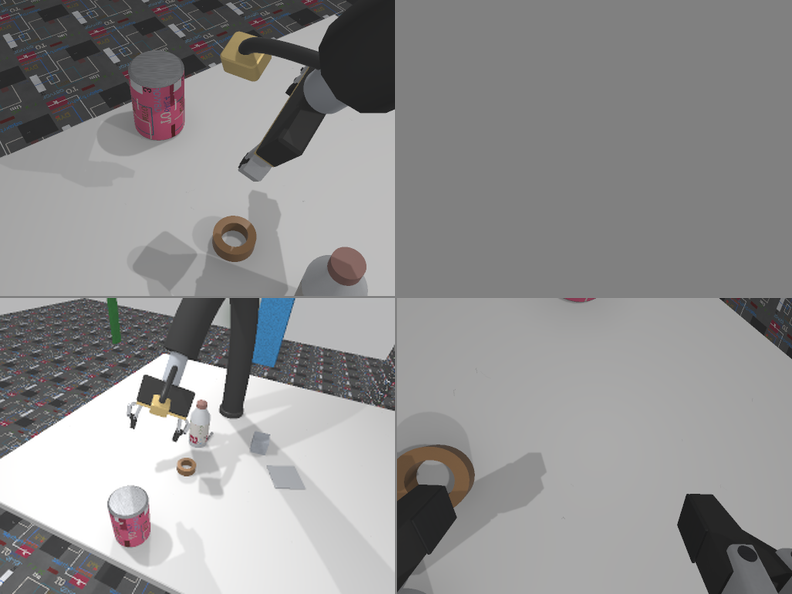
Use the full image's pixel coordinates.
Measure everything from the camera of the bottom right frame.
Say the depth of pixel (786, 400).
about 29.2cm
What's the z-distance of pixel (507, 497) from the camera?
about 20.0cm
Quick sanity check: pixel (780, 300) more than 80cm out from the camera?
yes
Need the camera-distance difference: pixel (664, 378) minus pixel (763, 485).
about -5.7cm
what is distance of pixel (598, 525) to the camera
about 22.8cm
